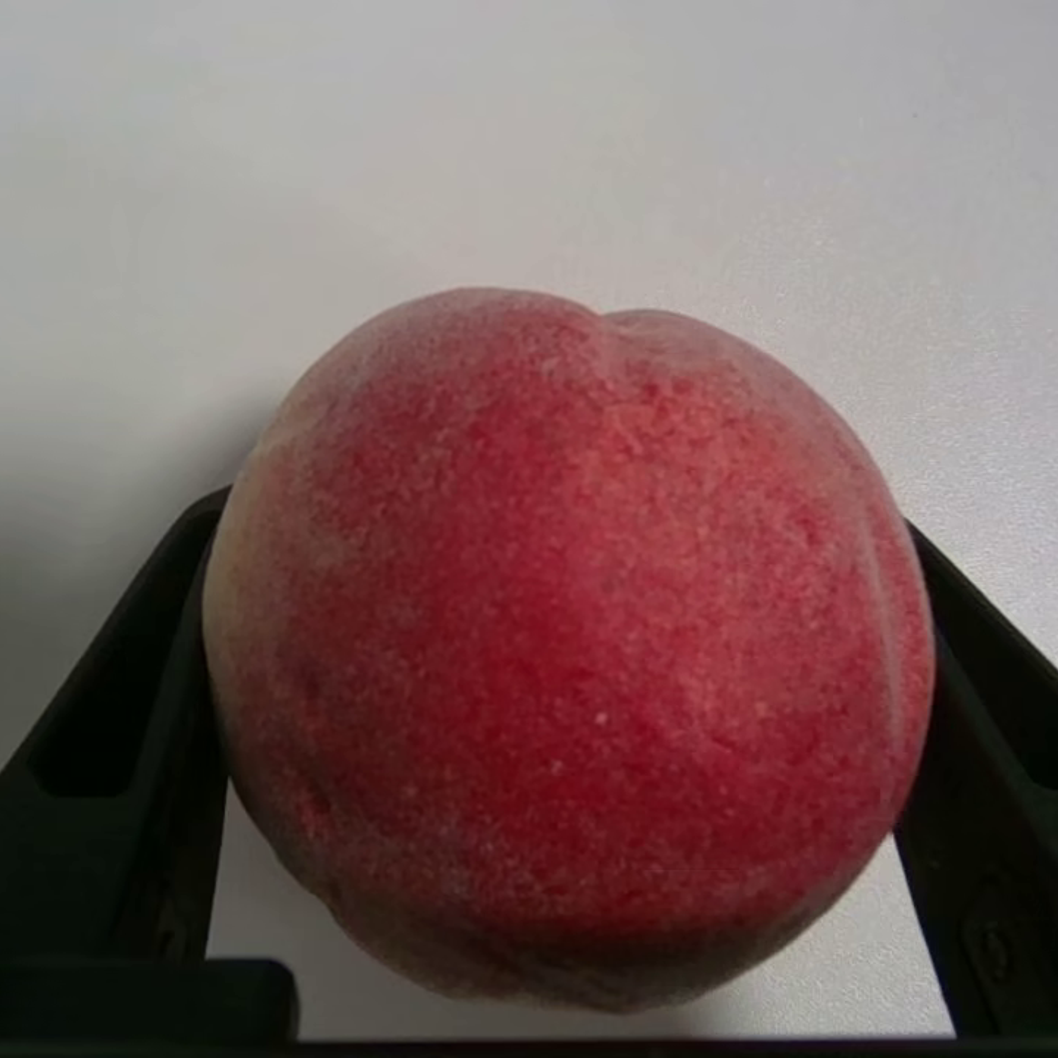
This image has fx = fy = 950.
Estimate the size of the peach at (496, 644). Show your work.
True size ≈ 6.0 cm
Opposite edges: (203, 606), (929, 700)
Size in pixels = √((929 − 203)² + (700 − 606)²) = 732 px
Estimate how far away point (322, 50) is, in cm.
15.7
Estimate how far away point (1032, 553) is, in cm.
14.5
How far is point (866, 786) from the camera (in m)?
0.07
